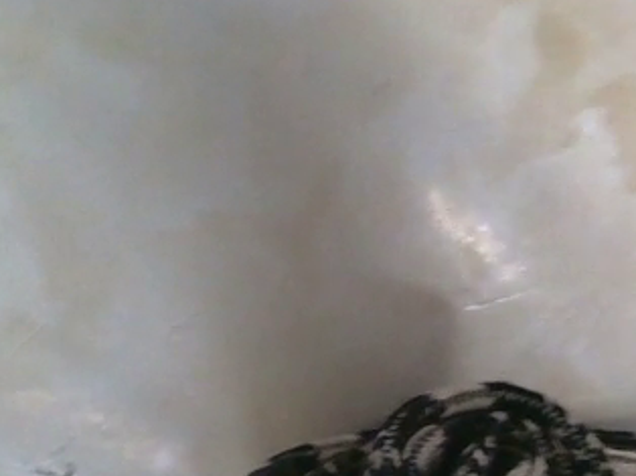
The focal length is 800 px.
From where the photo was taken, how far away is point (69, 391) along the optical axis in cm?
12.4

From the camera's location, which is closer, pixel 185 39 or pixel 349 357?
pixel 185 39

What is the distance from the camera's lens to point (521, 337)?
140 mm

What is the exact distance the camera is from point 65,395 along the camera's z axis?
0.406 ft

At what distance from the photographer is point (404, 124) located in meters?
0.122

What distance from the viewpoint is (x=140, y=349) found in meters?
0.124

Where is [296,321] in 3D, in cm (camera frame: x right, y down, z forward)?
(-0.3, 1.3, 12.9)

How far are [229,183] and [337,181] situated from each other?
0.016 meters

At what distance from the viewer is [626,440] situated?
0.149 m

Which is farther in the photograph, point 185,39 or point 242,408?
point 242,408

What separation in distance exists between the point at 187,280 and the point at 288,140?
0.026 m

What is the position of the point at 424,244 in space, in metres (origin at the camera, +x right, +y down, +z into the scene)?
(0.017, 0.001, 0.129)

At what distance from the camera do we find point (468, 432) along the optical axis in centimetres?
10.9

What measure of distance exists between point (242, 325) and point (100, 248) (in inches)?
0.94

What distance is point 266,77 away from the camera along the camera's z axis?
0.115 meters

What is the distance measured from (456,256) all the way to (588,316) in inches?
1.22

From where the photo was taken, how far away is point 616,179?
0.438 ft

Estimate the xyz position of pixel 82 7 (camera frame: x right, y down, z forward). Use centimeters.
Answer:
(-2.9, -2.8, 10.8)

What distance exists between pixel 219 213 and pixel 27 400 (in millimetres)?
40

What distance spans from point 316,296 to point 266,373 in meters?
0.015
